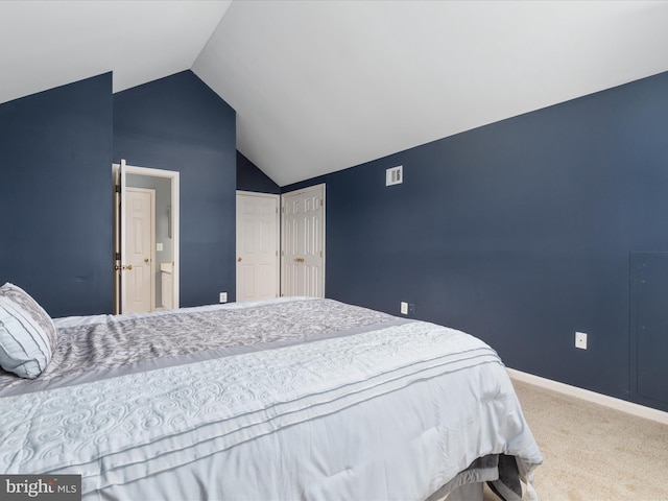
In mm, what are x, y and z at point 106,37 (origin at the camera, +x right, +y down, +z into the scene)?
(-1759, -1654, 2609)

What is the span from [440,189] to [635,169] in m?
1.56

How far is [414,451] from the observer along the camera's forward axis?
3.54 feet

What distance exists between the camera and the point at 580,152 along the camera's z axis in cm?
255

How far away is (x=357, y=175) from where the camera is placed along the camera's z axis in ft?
15.0

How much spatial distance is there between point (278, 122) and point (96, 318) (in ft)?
11.0

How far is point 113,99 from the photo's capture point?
3668mm

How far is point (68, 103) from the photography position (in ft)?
9.94

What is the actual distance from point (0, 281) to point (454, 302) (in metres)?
4.02

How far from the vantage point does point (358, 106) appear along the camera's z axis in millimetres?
3631

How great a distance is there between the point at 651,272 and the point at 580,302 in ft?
1.54

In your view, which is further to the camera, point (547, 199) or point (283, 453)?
point (547, 199)

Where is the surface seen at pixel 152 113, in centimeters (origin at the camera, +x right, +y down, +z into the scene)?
(-211, -160, 392)

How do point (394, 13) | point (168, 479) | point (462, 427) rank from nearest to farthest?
point (168, 479)
point (462, 427)
point (394, 13)

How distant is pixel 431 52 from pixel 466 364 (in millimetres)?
2521

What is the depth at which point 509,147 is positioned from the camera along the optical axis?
9.77 feet

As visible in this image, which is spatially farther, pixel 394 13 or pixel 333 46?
pixel 333 46

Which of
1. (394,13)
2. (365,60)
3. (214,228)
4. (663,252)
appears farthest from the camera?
(214,228)

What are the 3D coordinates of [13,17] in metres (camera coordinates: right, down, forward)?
(-1.83, -1.33, 1.92)

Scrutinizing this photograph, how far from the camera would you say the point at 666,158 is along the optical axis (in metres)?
2.16

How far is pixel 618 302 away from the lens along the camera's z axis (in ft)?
7.77

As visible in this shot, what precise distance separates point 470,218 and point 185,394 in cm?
302
